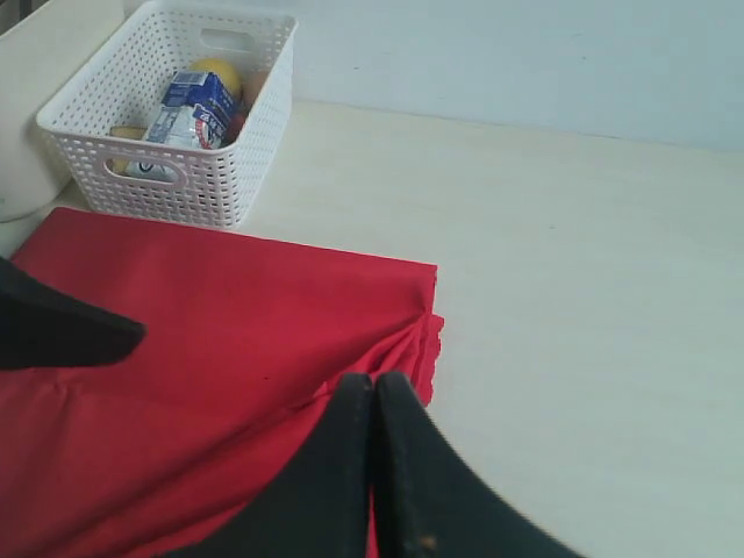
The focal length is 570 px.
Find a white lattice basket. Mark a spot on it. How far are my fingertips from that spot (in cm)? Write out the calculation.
Where the fingertips would meet: at (366, 409), depth ≈ 12.0 cm
White lattice basket: at (117, 90), depth ≈ 48.8 cm
Forward = object depth - fingertip depth = 48.8 - 12.0 = 36.8 cm
Right of the fingertips ≈ -21.2 cm
Down from the fingertips ≈ -17.3 cm
Straight-line distance = sqrt(forward^2 + right^2 + down^2) = sqrt(36.8^2 + (-21.2)^2 + (-17.3)^2) = 45.9 cm
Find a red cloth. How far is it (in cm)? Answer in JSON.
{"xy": [130, 458], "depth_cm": 33.6}
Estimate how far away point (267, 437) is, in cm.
34.6
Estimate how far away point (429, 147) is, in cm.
56.6
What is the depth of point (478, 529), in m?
0.066
